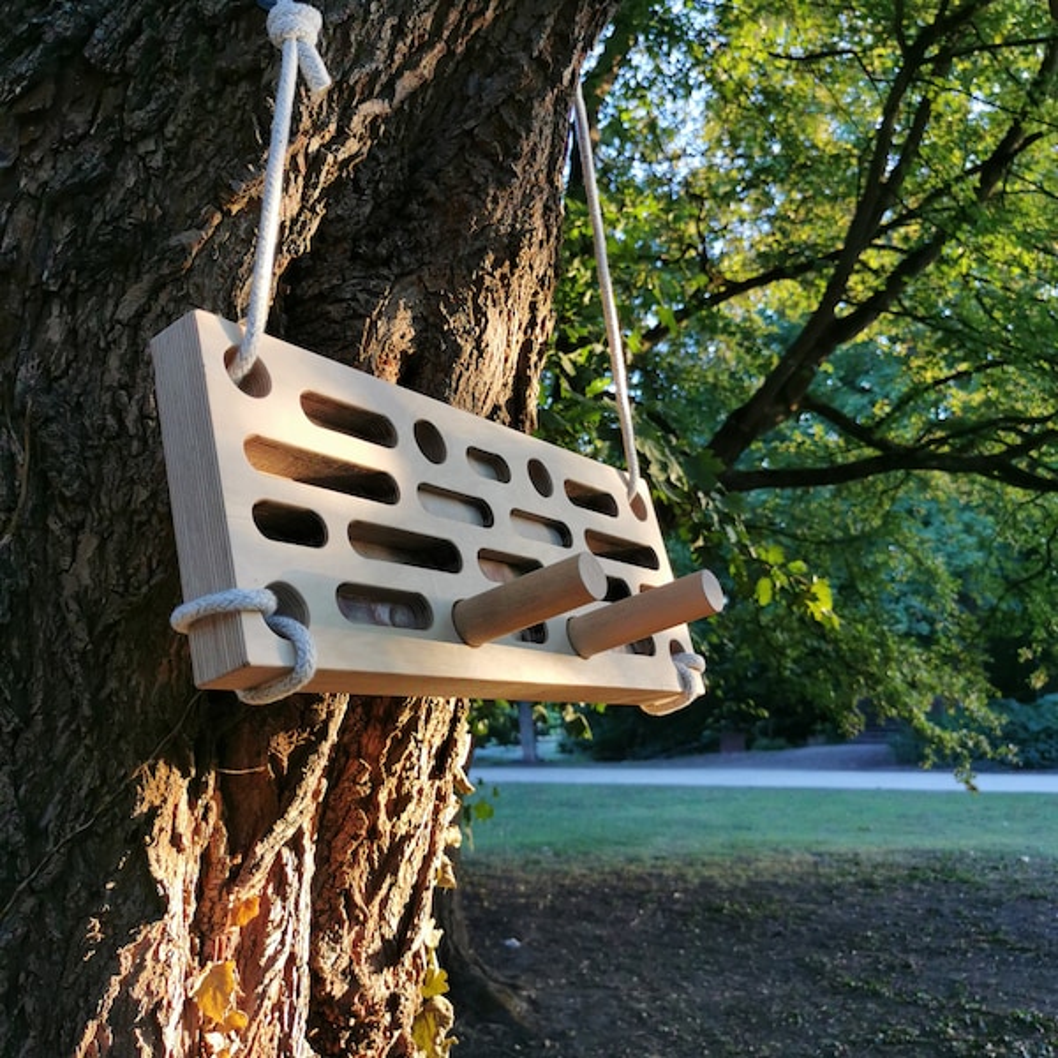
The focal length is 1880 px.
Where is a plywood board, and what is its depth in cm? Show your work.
Location: (390, 529)
Endpoints: (163, 434), (681, 651)
Size in the image = √((681 - 163)² + (651 - 434)²) = 562 px
Actual size ≈ 34.5 cm
Depth = focal length · actual size / size in the image = 1880 · 34.5 / 562 = 115.4 cm
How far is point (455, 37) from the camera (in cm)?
136.5
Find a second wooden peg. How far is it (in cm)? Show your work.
Location: (646, 614)
Endpoints: (570, 640), (720, 588)
Size in the image = √((720 - 570)² + (640 - 588)²) = 159 px
Actual size ≈ 10.1 cm
Depth = focal length · actual size / size in the image = 1880 · 10.1 / 159 = 119.4 cm
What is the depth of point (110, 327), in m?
1.228
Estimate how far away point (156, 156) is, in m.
1.226
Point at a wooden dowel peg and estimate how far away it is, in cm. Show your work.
Location: (529, 600)
Endpoints: (455, 628), (603, 570)
Size in the image = √((603 - 455)² + (628 - 570)²) = 159 px
Actual size ≈ 9.4 cm
Depth = focal length · actual size / size in the image = 1880 · 9.4 / 159 = 111.1 cm
